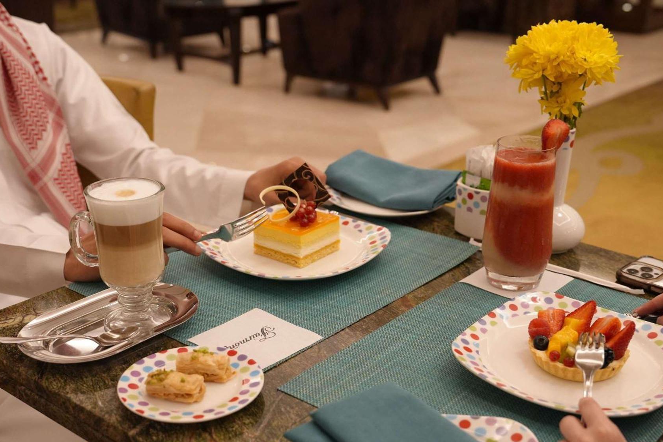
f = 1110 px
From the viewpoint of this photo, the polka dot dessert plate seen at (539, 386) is 966 millimetres away.
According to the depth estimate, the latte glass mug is 1022 millimetres from the camera.
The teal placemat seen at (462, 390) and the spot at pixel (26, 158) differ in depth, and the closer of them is the teal placemat seen at (462, 390).
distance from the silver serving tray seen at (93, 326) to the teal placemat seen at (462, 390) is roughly 356 millimetres
